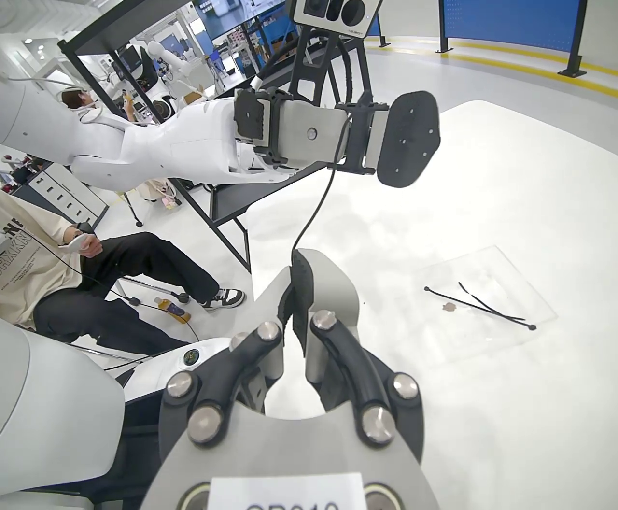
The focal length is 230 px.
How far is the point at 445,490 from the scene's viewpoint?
0.594ft

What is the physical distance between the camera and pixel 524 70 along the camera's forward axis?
1556 millimetres

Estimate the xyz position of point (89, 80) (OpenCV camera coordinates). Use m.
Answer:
(-0.584, -0.530, 0.583)

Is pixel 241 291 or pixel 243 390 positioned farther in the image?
pixel 241 291

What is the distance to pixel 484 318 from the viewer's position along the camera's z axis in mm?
242

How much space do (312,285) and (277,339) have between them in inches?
1.10

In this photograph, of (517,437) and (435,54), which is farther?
(435,54)

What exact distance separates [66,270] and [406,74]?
3.169m

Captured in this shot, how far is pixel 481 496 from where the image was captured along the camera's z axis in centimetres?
16.9

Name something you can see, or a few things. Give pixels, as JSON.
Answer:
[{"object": "clear tray", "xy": [528, 289]}]

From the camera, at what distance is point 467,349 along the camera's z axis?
23.2 centimetres

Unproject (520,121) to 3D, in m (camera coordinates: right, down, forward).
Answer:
(0.441, -0.287, 0.399)

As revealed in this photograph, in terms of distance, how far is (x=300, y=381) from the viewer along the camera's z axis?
0.278 metres

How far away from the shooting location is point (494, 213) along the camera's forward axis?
1.008ft

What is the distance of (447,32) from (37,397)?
12.172 ft

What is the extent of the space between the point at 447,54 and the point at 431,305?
3367mm

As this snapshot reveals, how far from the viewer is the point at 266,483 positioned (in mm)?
52

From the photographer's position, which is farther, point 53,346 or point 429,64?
point 429,64
